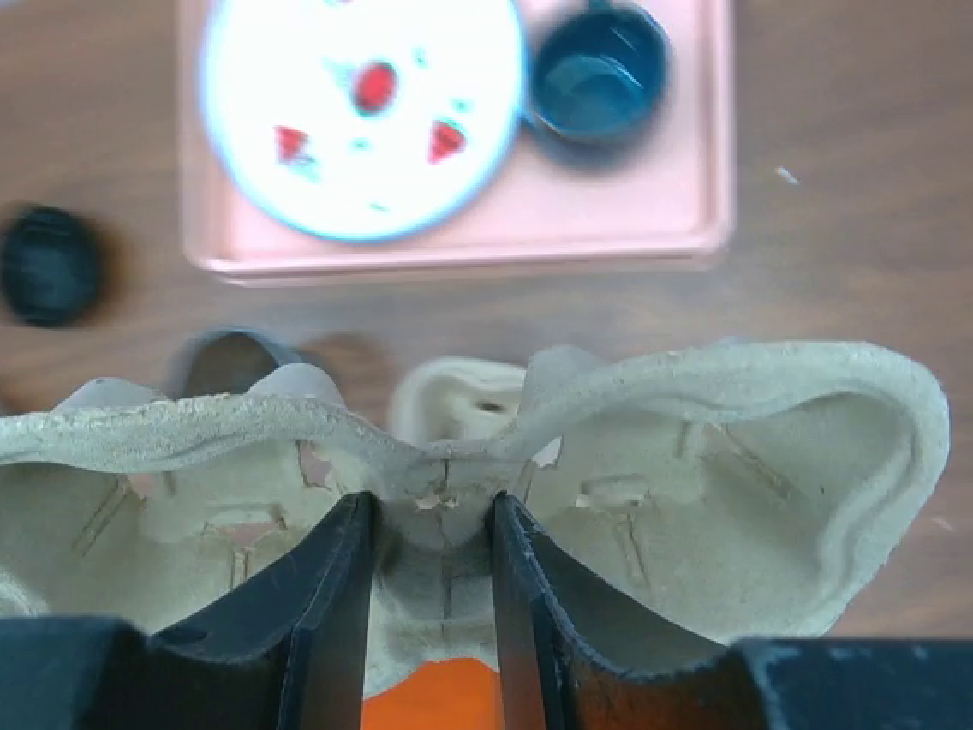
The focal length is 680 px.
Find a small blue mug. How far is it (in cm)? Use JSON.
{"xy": [598, 81], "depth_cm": 41.3}
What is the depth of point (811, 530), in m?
0.161
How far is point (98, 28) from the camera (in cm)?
51.9
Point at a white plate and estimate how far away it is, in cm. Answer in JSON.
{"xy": [362, 119], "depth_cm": 45.6}
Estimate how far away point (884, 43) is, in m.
0.414
